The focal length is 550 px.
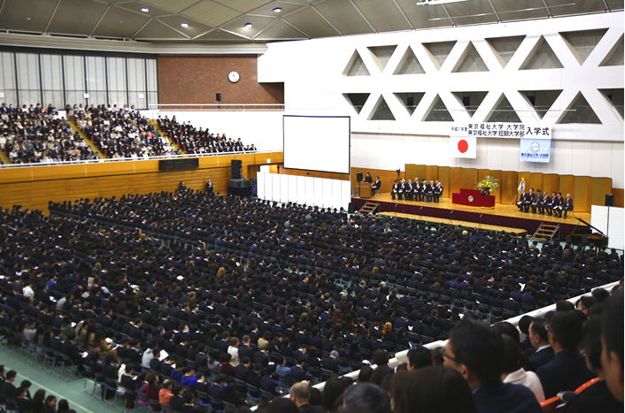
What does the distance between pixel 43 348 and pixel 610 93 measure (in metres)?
25.7

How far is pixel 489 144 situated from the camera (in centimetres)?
2895

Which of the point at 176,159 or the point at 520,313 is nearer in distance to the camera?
the point at 520,313

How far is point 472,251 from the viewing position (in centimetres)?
1739

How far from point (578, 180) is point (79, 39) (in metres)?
30.8

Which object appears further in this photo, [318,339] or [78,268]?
[78,268]

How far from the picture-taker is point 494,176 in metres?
28.9

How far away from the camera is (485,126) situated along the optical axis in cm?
2858

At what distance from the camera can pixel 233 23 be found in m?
35.1

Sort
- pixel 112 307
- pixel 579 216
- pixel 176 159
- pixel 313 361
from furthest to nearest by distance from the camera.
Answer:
pixel 176 159
pixel 579 216
pixel 112 307
pixel 313 361

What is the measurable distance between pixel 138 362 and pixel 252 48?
1264 inches

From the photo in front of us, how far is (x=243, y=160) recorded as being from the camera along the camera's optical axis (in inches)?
1394

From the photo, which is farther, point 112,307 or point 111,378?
point 112,307

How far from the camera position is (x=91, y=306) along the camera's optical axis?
12383 mm

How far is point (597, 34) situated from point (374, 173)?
14.1 meters

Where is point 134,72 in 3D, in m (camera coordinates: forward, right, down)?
(38.53, -12.49, -9.42)

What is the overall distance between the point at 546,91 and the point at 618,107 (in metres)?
4.21

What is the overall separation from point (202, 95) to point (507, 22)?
21.1 m

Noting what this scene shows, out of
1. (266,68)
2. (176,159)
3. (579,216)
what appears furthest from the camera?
(266,68)

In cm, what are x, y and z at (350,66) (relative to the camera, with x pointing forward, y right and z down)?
(3409, 233, -867)

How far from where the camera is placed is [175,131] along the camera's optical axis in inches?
1412

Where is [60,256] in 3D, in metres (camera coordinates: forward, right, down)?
(15.89, -7.27, 1.46)

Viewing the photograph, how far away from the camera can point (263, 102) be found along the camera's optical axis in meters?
40.1
